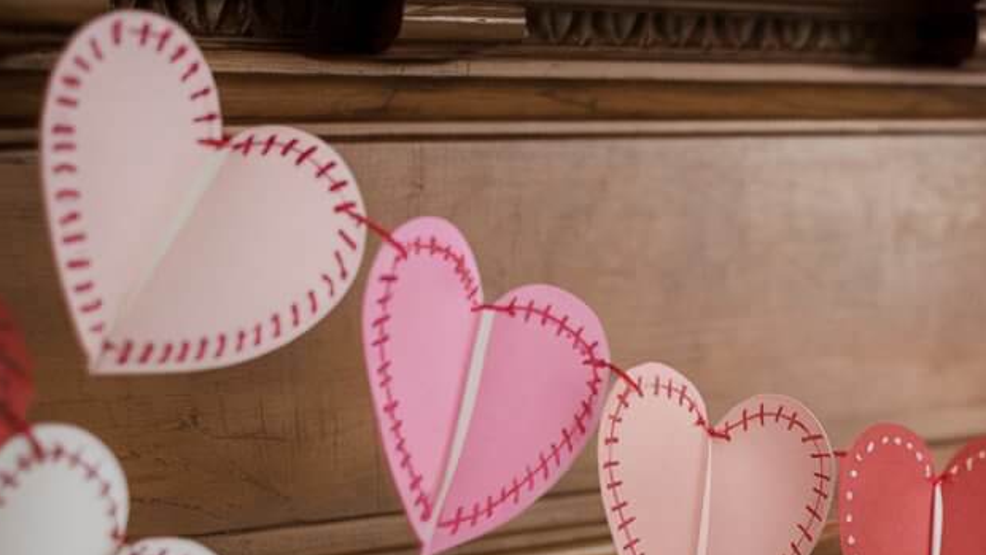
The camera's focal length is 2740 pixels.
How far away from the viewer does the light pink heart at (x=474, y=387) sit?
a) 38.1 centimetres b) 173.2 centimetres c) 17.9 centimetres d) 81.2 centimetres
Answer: d) 81.2 centimetres
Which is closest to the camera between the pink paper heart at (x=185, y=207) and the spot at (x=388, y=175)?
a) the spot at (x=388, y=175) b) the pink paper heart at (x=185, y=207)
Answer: b) the pink paper heart at (x=185, y=207)
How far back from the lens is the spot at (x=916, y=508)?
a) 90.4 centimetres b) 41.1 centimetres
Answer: a) 90.4 centimetres
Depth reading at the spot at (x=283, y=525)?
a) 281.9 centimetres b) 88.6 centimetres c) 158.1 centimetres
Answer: b) 88.6 centimetres
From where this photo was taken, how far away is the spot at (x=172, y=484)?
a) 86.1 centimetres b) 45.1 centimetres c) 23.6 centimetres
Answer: a) 86.1 centimetres
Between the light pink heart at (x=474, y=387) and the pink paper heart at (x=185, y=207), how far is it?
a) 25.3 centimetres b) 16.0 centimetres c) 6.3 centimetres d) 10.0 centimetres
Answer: d) 10.0 centimetres
